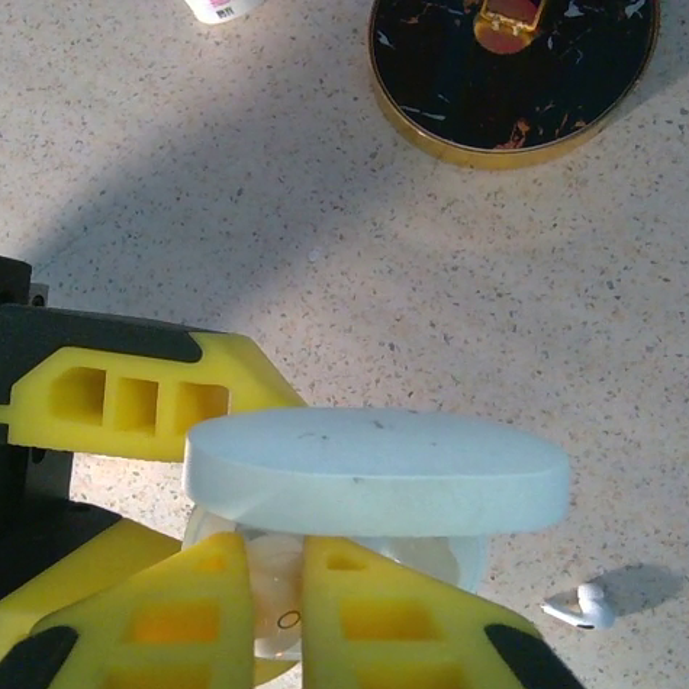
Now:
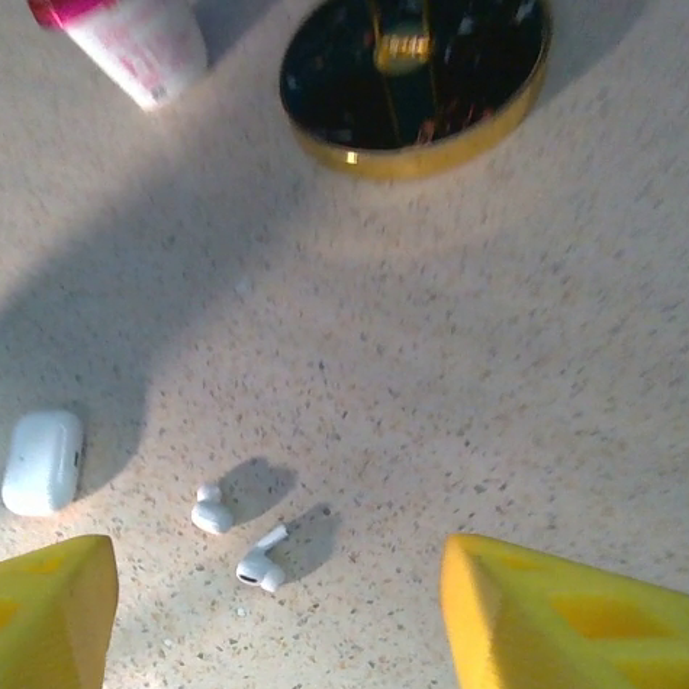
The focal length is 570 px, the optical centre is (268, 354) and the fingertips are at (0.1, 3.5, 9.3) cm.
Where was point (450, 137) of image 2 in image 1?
[540, 145]
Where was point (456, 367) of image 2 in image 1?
[512, 364]
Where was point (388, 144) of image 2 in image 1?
[479, 141]
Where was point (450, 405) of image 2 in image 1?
[504, 396]
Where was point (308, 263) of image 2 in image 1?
[383, 241]
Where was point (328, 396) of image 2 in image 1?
[396, 376]
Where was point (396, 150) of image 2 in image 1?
[486, 149]
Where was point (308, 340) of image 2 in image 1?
[380, 319]
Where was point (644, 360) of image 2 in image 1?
[669, 377]
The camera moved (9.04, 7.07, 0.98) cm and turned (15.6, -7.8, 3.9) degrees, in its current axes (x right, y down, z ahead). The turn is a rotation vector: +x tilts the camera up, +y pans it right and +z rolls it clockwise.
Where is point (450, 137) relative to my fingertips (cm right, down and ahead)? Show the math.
In image 1: (540, 145)
Lens distortion: small
With the camera's turn undone = (540, 145) rotated by (-15.6, 7.8, -3.9) degrees = (610, 280)
Parallax in x = 610 - 450 = 160 px
Pixels from centre = 610 - 268 = 342 px
Depth = (focal length · move right - pixels from centre · move ahead) / parallax = (570 · 9.04 - 342 · 0.98) / 160 = (5152.8 - 335.16) / 160 = 4817.64 / 160 = 30.1 cm
Right of the camera ≈ 9.7 cm
Down from the camera ≈ -11.6 cm
From the fingertips = (right, down, depth) - fingertips = (9.7, -11.6, 30.1) - (0.1, 3.5, 9.3) = (9.6, -15.1, 20.8) cm
If I closed now, would that point be between the fingertips? no
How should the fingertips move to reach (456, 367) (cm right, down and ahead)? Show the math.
In image 1: (512, 364)
Lens distortion: small
With the camera's turn undone = (512, 364) rotated by (-15.6, 7.8, -3.9) degrees = (629, 509)
Parallax in x = 629 - 456 = 173 px
Pixels from centre = 629 - 268 = 361 px
Depth = (focal length · move right - pixels from centre · move ahead) / parallax = (570 · 9.04 - 361 · 0.98) / 173 = (5152.8 - 353.78) / 173 = 4799.02 / 173 = 27.7 cm
Right of the camera = (x - centre x) · depth / focal length = (456 - 268) · 27.7 / 570 = 9.1 cm
Down from the camera = (y - centre y) · depth / focal length = (367 - 354) · 27.7 / 570 = 0.6 cm
From the fingertips = (right, down, depth) - fingertips = (9.1, 0.6, 27.7) - (0.1, 3.5, 9.3) = (9.0, -2.9, 18.4) cm
If I closed now, would that point be between the fingertips? no
